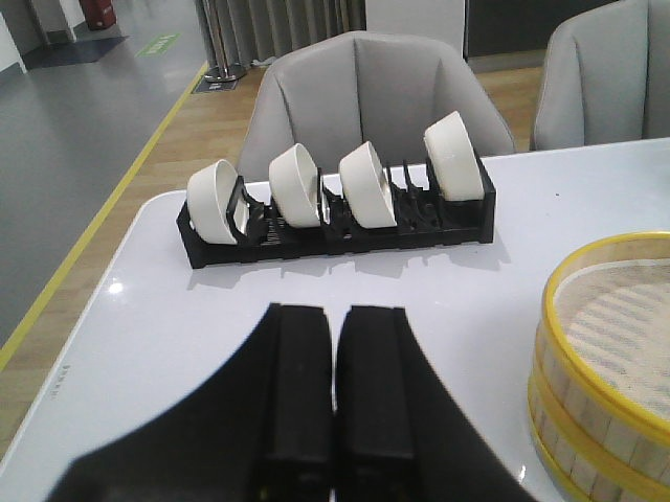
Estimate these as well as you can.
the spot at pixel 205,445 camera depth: 6.5 cm
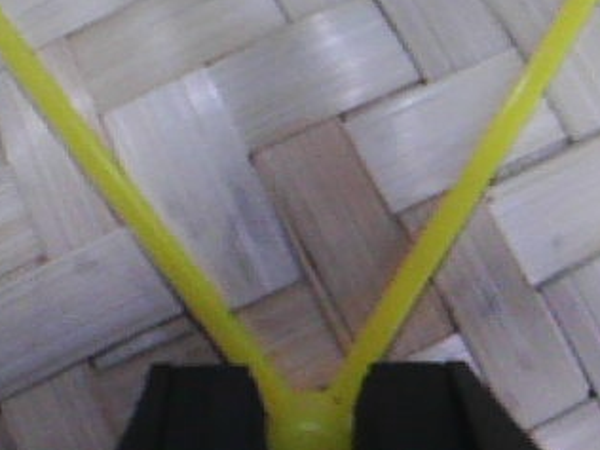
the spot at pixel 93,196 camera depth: 13.2 cm
